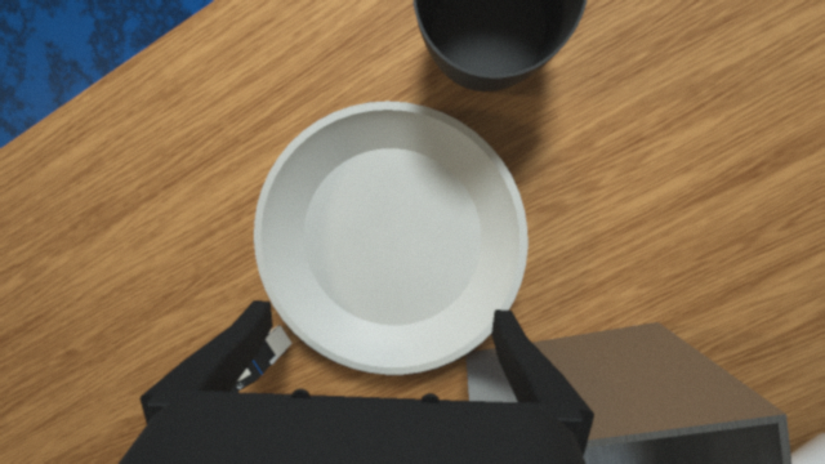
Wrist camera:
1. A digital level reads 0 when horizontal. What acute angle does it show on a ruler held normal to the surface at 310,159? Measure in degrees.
51 degrees.
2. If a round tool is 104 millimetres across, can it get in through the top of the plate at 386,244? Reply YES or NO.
YES.
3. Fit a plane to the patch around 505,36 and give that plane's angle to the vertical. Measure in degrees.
90 degrees.
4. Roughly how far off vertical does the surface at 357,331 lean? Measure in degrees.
54 degrees.
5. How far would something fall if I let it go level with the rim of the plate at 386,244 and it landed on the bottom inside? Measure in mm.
18 millimetres.
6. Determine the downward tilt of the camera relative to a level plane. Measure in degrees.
81 degrees.
